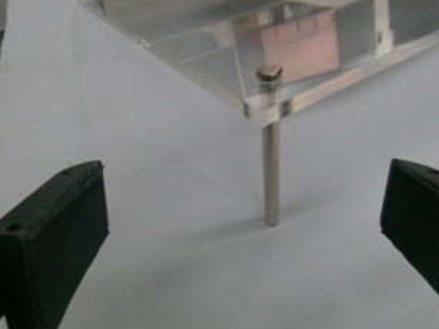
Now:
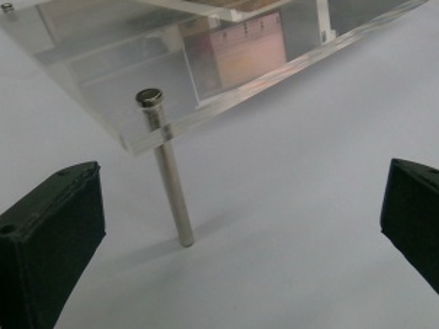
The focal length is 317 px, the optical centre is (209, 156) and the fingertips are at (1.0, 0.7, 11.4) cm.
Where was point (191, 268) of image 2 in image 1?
[273, 248]
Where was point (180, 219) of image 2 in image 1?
[271, 197]
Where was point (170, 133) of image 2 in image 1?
[288, 109]
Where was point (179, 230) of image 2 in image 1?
[267, 209]
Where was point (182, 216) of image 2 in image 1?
[273, 194]
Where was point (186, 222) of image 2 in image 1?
[276, 201]
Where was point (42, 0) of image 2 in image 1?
out of view
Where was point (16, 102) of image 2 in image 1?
[107, 81]
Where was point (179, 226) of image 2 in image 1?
[268, 205]
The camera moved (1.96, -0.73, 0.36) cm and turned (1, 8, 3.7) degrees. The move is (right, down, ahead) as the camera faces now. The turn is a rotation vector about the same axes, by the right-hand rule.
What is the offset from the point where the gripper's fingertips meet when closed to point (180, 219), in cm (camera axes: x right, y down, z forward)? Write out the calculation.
Match in image 1: (271, 197)
Lens distortion: small
Without the rotation = (271, 197) rotated by (-1, -8, -3.7) degrees = (229, 199)
Disparity in x = 229 - 180 = 49 px
Pixels from centre = 229 - 209 = 20 px
Depth = (focal length * move right - pixels from centre * move ahead) / disparity = (317 * 1.96 - 20 * 0.36) / 49 = (621.32 - 7.2) / 49 = 614.12 / 49 = 12.5 cm
Right of the camera = (x - centre x) * depth / focal length = (180 - 209) * 12.5 / 317 = -1.1 cm
Down from the camera = (y - centre y) * depth / focal length = (219 - 156) * 12.5 / 317 = 2.5 cm
From the fingertips = (right, down, depth) - fingertips = (-1.1, 2.5, 12.5) - (1.0, 0.7, 11.4) = (-2.1, 1.8, 1.1) cm
Would closing now pinch that exact spot? no
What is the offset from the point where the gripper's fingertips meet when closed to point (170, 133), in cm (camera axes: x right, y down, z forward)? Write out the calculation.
Match in image 1: (288, 109)
Lens distortion: small
Without the rotation = (288, 109) rotated by (-1, -8, -3.7) degrees = (239, 112)
Disparity in x = 239 - 170 = 69 px
Pixels from centre = 239 - 209 = 30 px
Depth = (focal length * move right - pixels from centre * move ahead) / disparity = (317 * 1.96 - 30 * 0.36) / 69 = (621.32 - 10.8) / 69 = 610.52 / 69 = 8.8 cm
Right of the camera = (x - centre x) * depth / focal length = (170 - 209) * 8.8 / 317 = -1.1 cm
Down from the camera = (y - centre y) * depth / focal length = (133 - 156) * 8.8 / 317 = -0.6 cm
From the fingertips = (right, down, depth) - fingertips = (-1.1, -0.6, 8.8) - (1.0, 0.7, 11.4) = (-2.1, -1.3, -2.6) cm
Would closing now pinch that exact spot? no
